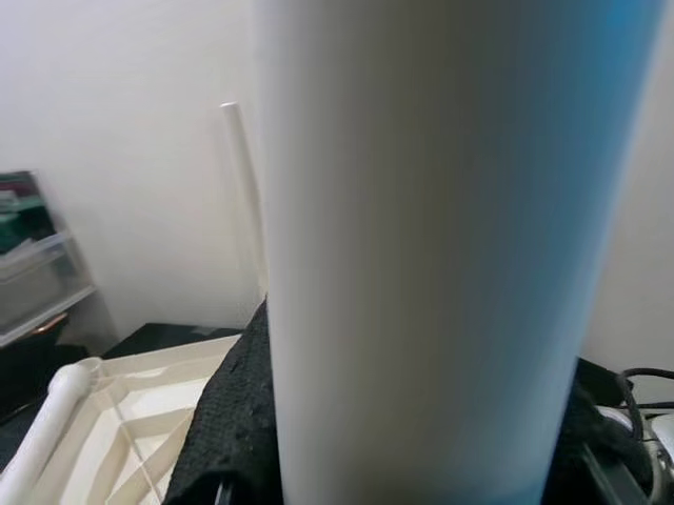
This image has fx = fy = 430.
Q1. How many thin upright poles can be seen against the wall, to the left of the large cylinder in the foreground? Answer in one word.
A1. One

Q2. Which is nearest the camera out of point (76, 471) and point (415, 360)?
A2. point (415, 360)

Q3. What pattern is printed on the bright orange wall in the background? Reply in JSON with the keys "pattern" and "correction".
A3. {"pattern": null, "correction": "The wall is not bright orange; it is plain and whitish, with no printed pattern."}

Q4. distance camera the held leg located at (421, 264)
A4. about 52mm

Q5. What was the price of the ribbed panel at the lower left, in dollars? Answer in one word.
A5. Unknown

